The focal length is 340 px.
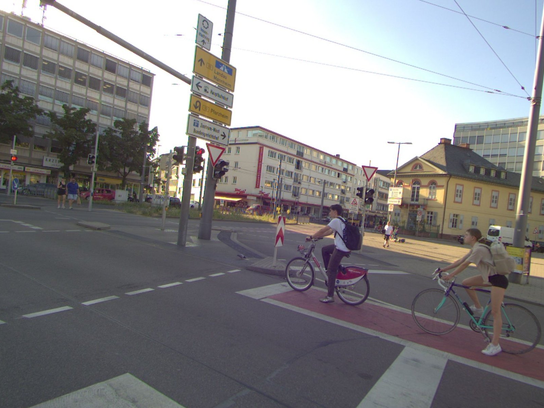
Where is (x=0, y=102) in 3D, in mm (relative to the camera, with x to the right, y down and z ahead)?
(-29349, -10576, 38550)

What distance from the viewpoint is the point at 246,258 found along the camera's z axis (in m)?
10.1

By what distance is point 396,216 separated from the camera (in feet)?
172

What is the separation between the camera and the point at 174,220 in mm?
22428

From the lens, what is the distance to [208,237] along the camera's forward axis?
1391cm

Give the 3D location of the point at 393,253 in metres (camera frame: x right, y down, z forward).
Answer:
(6.95, 2.73, 18.71)

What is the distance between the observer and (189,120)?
10850mm

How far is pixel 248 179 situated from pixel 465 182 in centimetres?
3651

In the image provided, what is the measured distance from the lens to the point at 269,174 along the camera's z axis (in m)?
66.1

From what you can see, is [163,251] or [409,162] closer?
[163,251]

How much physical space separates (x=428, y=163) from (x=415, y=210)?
7.09 metres

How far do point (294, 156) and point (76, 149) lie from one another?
40767 millimetres

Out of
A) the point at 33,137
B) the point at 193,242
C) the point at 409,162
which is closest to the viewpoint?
the point at 193,242

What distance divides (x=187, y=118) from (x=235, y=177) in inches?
2203

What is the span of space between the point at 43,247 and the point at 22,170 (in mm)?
41394

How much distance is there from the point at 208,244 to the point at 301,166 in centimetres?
6334

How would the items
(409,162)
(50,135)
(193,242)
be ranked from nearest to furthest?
(193,242) → (50,135) → (409,162)

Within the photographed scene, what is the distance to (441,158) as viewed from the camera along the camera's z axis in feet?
164

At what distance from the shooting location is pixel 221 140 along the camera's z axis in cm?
1193

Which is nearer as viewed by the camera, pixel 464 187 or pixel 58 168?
pixel 58 168

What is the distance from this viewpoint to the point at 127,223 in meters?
16.7

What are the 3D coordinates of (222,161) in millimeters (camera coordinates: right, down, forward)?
(-1986, -1630, 13715)

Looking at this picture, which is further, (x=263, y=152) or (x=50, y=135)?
(x=263, y=152)
